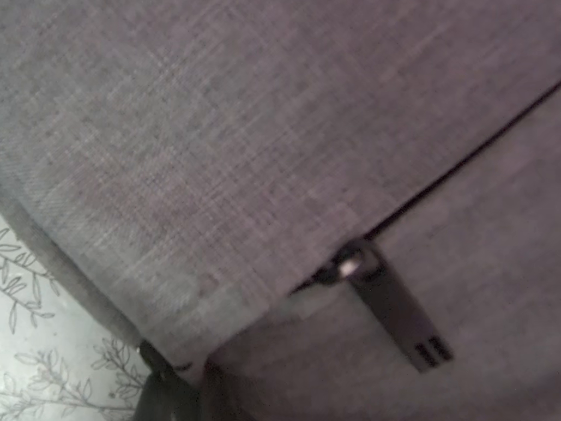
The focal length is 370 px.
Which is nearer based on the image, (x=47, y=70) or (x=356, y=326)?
(x=47, y=70)

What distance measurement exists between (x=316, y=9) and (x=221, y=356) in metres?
0.081

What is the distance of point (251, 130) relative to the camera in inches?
3.10

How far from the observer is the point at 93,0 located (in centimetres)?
7.0

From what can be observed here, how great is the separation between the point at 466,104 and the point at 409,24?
1.9 centimetres

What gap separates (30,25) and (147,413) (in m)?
0.086

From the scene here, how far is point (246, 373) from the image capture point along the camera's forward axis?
4.00 inches

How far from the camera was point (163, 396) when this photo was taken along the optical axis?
0.266 feet

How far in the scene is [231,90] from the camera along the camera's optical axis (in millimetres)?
76

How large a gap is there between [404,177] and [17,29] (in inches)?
3.65

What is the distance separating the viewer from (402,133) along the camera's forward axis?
0.084 metres

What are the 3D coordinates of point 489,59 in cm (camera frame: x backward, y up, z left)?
(-8.6, 2.8, -4.0)

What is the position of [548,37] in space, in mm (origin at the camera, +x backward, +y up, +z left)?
(-87, 32, -50)

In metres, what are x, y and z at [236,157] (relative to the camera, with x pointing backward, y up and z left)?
(-0.080, 0.011, 0.010)

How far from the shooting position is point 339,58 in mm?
80

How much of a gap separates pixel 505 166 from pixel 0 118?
0.117m

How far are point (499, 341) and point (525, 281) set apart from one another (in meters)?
0.016

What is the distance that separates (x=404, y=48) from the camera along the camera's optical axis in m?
0.082

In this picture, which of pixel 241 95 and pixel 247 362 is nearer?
pixel 241 95

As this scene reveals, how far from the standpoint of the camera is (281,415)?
0.344 feet
